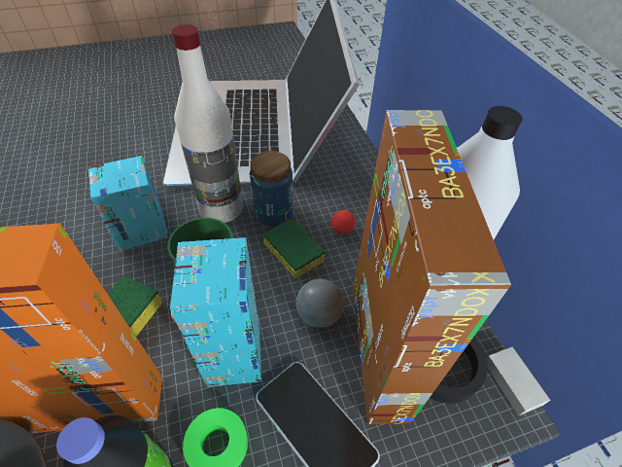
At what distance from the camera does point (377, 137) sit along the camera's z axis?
154.0 centimetres

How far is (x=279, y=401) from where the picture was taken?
499mm

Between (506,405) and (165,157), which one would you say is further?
(165,157)

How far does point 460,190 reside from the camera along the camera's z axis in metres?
0.315

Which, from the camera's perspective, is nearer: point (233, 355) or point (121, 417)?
point (121, 417)

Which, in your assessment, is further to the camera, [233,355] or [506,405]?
[506,405]

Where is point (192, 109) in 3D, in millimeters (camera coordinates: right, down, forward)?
(-154, -161, 536)

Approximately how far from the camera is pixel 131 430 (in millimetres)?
361

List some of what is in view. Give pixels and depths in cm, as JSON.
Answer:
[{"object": "phone", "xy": [314, 421], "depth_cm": 48.5}, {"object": "laptop", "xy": [285, 104], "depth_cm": 90.1}, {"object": "ball", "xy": [320, 303], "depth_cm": 52.8}, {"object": "jar", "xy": [271, 188], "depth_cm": 61.7}]

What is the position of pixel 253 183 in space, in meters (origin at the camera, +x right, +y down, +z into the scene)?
(-0.088, -0.076, 0.626)

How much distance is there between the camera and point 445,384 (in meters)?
0.526

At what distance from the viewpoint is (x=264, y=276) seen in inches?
24.59

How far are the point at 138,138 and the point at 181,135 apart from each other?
0.317 metres

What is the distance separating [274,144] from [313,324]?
40.5 cm

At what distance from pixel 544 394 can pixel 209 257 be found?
43.2 centimetres

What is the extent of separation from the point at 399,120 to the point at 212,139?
29.0 centimetres

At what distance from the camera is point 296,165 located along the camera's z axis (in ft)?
2.434

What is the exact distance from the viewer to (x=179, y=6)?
3.550 ft
